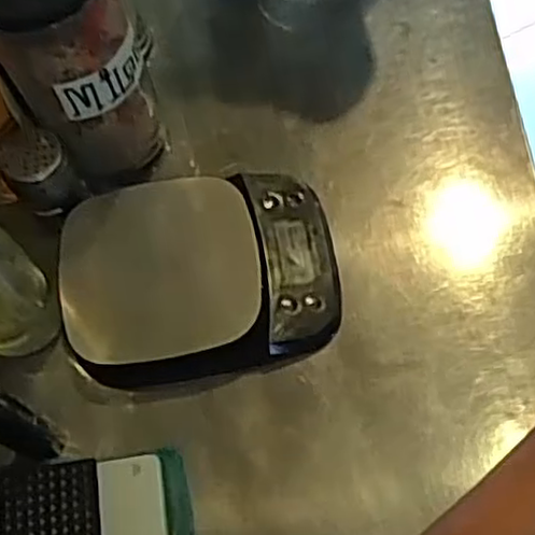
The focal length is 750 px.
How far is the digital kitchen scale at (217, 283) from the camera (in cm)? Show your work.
Opposite edges: (59, 285), (341, 285)
Physical span ≈ 21.2 cm
Apparent span = 341 - 59 = 282 px
Depth = focal length × physical span / apparent span = 750 × 21.2 / 282 = 56.4 cm
